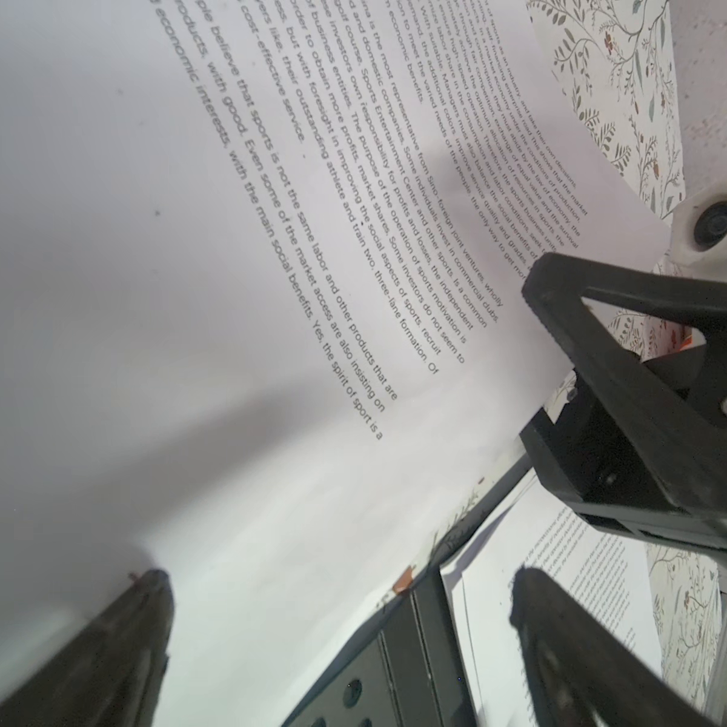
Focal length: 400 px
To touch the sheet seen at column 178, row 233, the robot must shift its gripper 41mm left, 69mm up and 42mm forward.
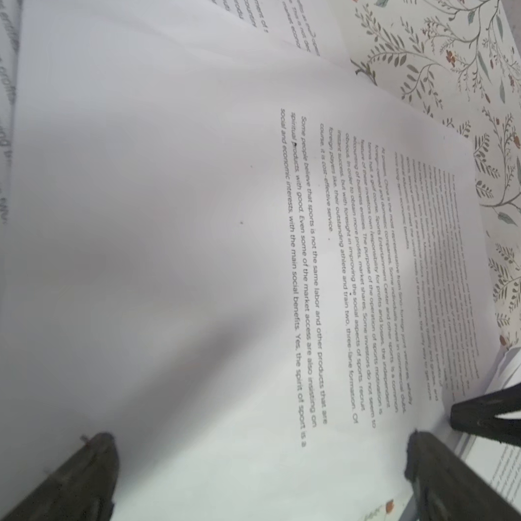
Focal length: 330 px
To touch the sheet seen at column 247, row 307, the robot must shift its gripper 7mm left, 16mm up and 47mm forward.
